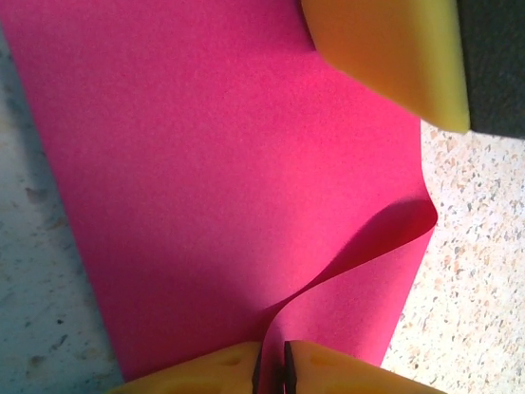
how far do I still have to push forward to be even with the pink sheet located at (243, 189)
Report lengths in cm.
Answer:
About 0.8 cm along the axis.
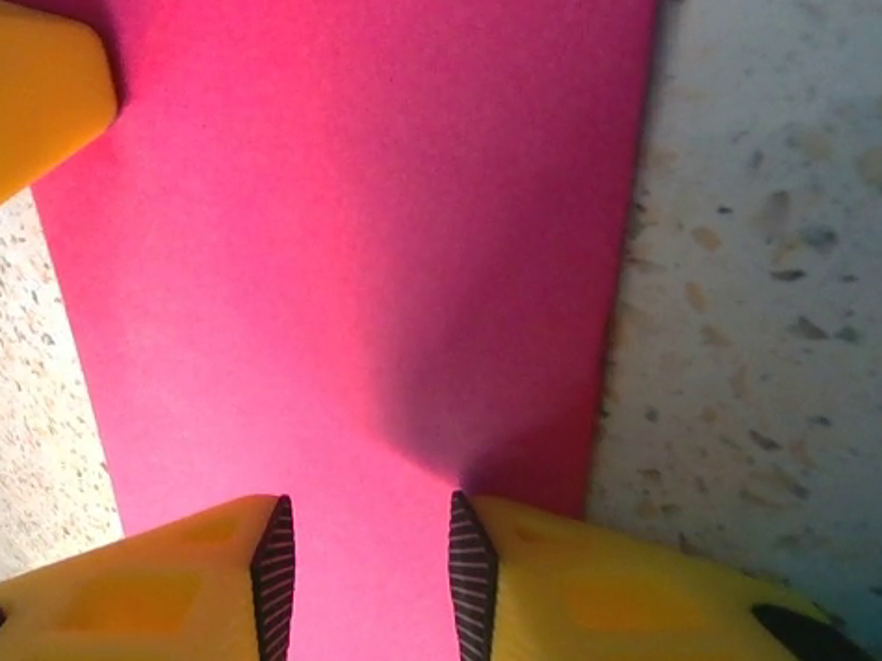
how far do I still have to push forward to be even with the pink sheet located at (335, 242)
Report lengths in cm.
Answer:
About 1.5 cm along the axis.
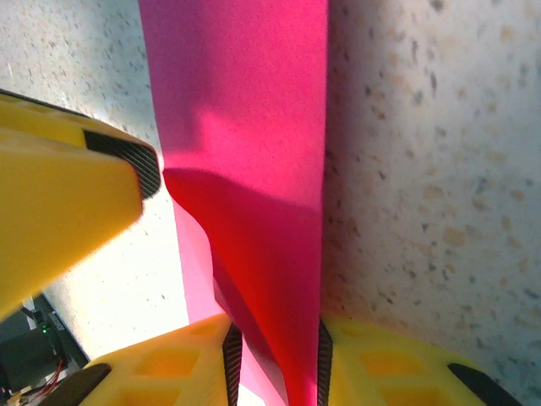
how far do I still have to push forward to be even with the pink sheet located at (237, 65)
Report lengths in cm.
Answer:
About 3.3 cm along the axis.
